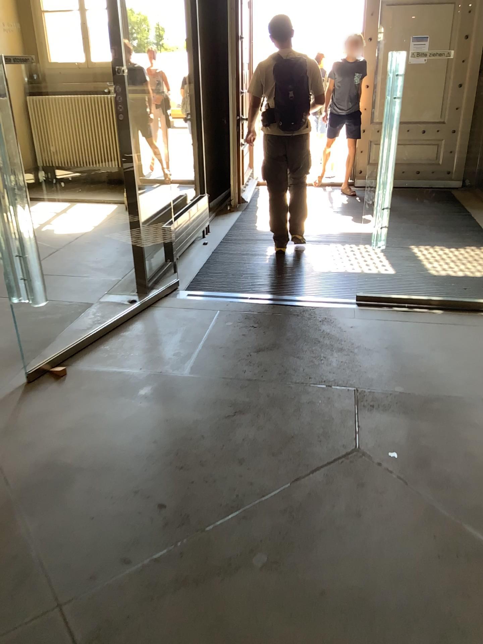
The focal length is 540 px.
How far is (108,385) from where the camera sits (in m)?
2.75

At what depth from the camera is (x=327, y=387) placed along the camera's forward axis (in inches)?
106

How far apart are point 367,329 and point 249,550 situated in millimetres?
1803

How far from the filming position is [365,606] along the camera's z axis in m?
1.59

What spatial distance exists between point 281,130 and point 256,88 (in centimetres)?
41

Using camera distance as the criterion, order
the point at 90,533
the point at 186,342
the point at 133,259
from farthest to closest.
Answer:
the point at 133,259 > the point at 186,342 > the point at 90,533

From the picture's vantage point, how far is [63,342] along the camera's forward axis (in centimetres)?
315

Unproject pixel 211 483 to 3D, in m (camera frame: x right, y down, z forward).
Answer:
(-0.11, 0.65, 2.08)

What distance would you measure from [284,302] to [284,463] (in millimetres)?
1649

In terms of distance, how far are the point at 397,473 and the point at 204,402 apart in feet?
3.12

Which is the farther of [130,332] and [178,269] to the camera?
[178,269]

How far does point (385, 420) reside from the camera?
95.9 inches

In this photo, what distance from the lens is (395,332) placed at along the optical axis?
10.6 feet

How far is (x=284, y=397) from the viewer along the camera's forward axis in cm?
262

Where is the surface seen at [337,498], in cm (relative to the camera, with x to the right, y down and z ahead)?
(36, 68, 199)

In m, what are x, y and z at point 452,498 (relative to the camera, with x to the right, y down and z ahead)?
(0.78, 0.68, 1.98)

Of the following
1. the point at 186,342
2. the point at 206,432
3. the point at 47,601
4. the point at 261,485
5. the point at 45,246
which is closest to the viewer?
the point at 47,601

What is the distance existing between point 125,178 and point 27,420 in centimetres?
177

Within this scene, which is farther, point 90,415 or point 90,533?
point 90,415

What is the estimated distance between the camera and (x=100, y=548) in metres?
1.80

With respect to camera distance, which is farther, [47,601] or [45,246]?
[45,246]

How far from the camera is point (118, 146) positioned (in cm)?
351

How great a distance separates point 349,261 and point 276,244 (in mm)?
620
